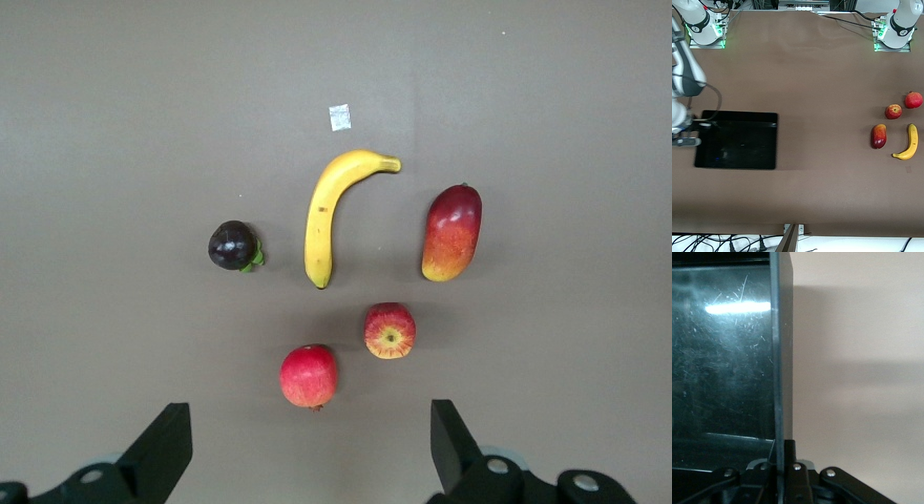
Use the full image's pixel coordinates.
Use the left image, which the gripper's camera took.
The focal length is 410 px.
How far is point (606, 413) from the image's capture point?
559 mm

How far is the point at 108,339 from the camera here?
589 millimetres

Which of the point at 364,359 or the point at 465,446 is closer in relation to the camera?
the point at 465,446

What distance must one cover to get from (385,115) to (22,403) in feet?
2.253

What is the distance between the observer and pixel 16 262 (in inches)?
22.60

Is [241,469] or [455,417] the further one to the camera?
[241,469]

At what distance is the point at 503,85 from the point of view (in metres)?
0.488

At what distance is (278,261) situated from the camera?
0.549m

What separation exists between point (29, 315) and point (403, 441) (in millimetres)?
577

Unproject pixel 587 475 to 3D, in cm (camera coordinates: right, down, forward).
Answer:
(6.0, 5.3, 9.7)

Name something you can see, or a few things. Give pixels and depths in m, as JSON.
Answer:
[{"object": "apple", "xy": [388, 330], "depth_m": 0.496}]

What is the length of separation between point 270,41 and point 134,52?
173mm

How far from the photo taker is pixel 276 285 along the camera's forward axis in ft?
1.823

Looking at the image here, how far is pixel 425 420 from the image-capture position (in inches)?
22.81

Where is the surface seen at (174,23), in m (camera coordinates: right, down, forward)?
(-0.203, -0.287, 0.497)

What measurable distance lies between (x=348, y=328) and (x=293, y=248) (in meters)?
0.132

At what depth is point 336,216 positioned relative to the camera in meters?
0.532

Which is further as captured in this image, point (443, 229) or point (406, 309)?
point (406, 309)
